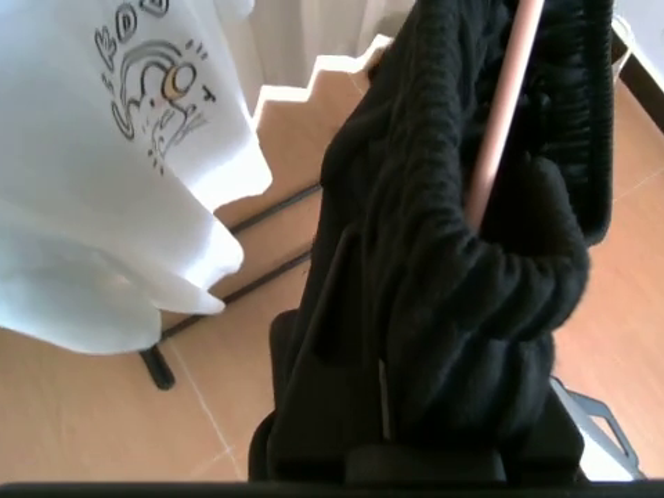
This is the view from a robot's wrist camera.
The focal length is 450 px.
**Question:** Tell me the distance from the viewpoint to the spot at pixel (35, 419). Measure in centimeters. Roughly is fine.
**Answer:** 112 centimeters or so.

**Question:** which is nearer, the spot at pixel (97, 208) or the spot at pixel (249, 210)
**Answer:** Should be the spot at pixel (97, 208).

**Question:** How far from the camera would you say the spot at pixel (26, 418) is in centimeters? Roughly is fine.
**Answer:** Approximately 112 centimeters.

